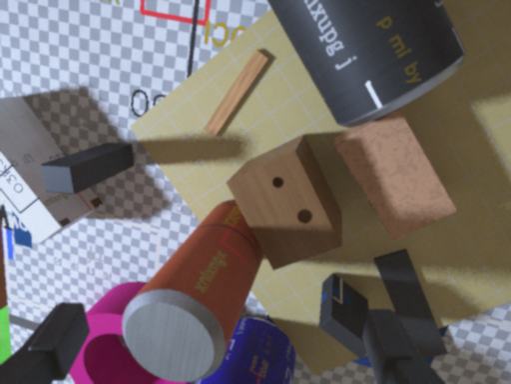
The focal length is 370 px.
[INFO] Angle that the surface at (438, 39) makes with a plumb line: 51°
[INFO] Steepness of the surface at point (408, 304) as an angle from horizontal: 0°
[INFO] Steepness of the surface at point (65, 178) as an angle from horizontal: 0°
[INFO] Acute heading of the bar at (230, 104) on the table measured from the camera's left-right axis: 54°
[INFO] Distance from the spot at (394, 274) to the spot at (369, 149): 4 inches
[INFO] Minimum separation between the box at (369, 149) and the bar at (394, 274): 1 inch
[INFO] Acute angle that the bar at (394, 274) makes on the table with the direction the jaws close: 63°
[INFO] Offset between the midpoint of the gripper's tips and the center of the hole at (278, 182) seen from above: 1 inch
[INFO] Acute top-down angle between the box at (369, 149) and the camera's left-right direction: 56°
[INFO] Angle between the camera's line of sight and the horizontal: 68°
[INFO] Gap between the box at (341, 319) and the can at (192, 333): 2 inches
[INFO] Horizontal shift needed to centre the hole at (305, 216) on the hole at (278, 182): 1 inch
